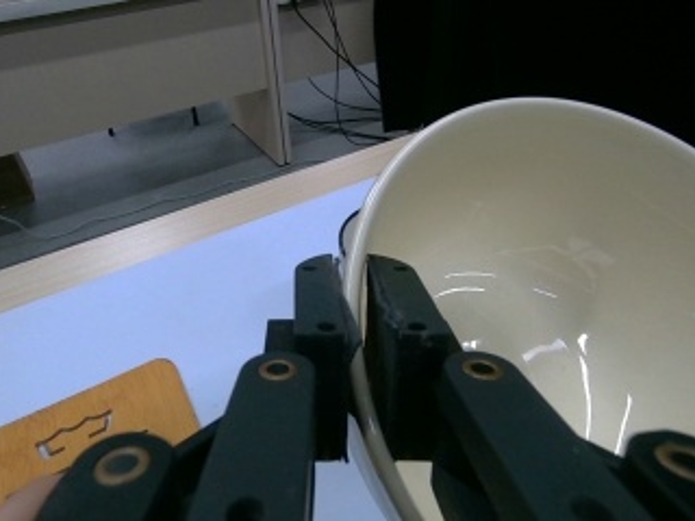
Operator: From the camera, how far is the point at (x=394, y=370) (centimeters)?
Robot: 7.4 cm or so.
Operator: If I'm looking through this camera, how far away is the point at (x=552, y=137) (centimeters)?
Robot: The camera is 11.8 cm from the point at (x=552, y=137).
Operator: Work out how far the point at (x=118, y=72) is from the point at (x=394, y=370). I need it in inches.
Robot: That's roughly 63.8 in.
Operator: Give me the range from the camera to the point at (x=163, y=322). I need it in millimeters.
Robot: Depth: 359 mm.
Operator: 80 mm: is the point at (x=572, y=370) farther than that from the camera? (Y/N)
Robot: Y.
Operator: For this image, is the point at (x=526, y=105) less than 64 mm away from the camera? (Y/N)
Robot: N.
